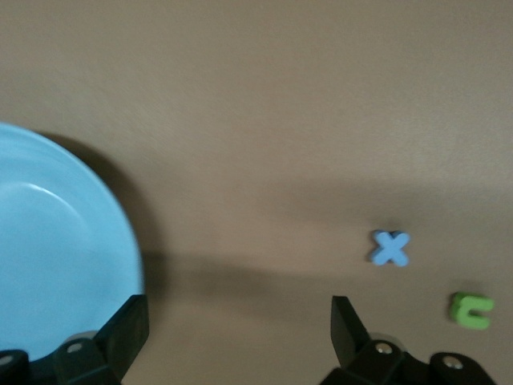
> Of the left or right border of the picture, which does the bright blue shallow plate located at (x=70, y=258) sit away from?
Right.
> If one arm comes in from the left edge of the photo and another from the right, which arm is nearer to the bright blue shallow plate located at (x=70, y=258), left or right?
Left.
